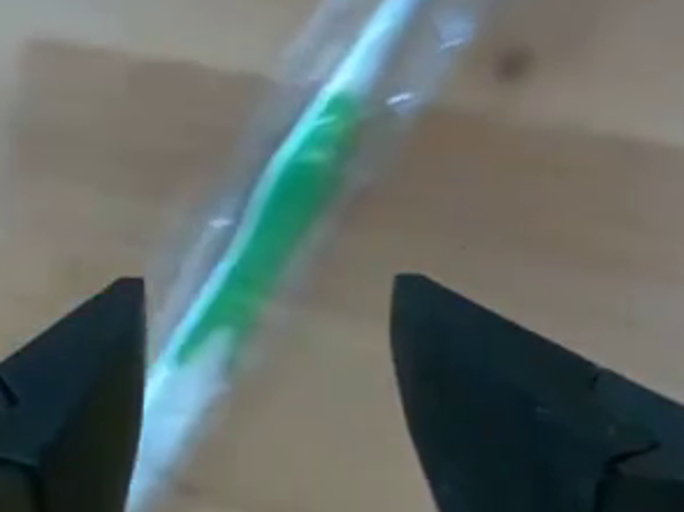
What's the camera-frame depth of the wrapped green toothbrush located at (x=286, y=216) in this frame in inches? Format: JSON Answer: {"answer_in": 5.8}
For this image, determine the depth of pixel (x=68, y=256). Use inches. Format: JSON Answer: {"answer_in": 6.0}
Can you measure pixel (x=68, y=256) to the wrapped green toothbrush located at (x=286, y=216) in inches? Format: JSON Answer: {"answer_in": 1.8}
